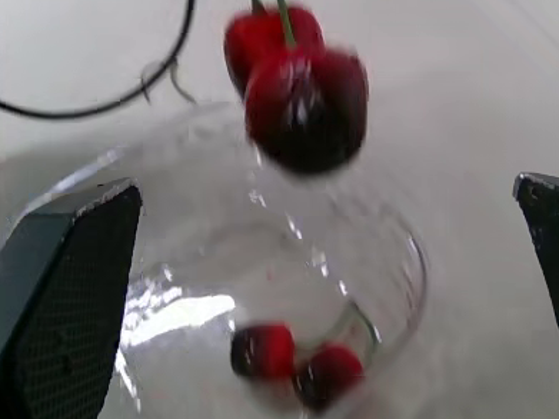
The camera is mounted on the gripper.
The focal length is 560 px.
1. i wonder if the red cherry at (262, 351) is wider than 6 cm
No
